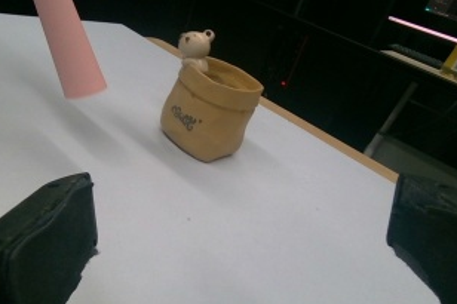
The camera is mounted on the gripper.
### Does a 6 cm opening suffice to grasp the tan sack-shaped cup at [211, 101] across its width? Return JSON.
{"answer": false}

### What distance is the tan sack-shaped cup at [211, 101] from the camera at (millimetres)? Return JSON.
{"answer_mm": 273}

